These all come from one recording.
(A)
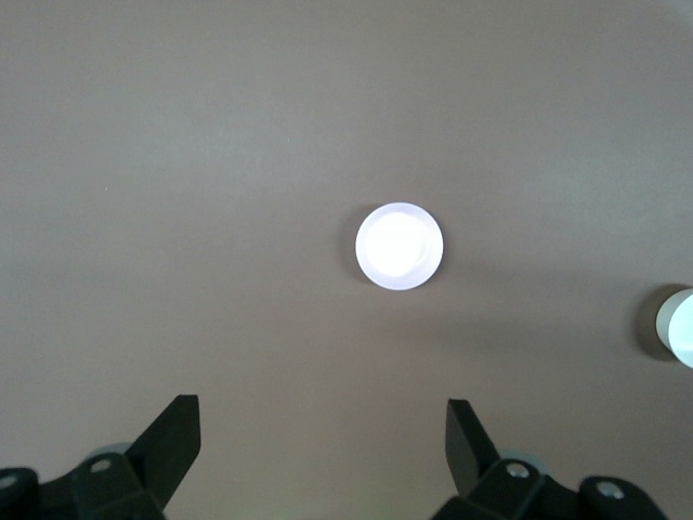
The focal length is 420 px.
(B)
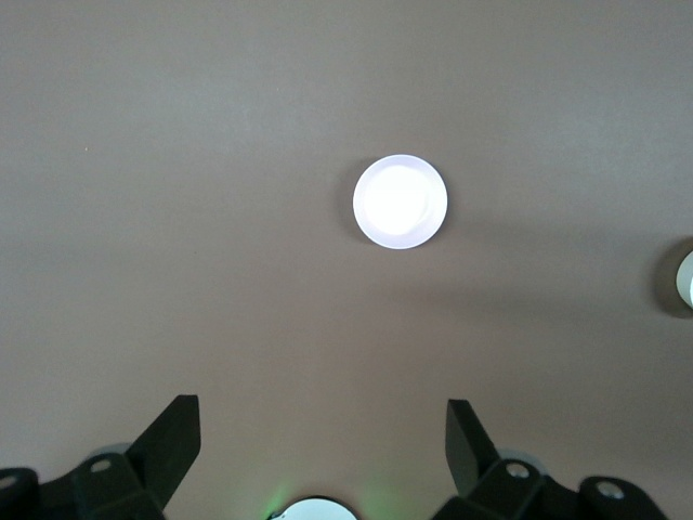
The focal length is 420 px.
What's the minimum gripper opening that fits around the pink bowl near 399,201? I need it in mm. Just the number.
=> 125
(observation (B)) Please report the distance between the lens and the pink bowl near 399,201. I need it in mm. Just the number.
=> 579
